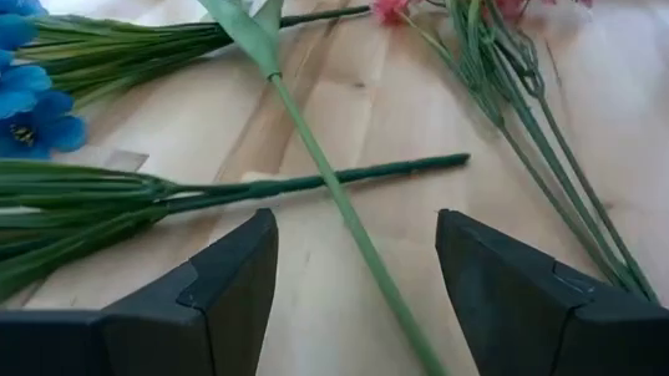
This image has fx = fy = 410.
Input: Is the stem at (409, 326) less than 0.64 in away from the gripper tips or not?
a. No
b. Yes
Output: a
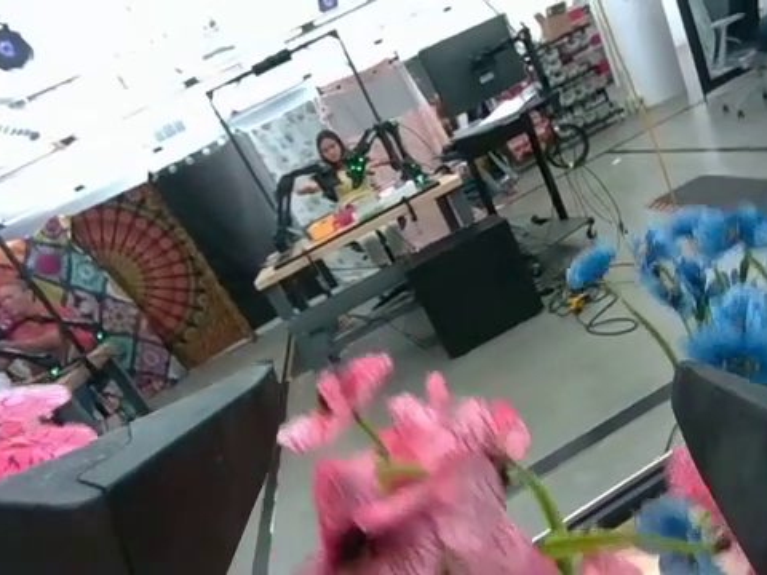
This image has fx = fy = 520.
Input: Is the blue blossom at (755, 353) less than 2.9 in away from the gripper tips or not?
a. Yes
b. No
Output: b
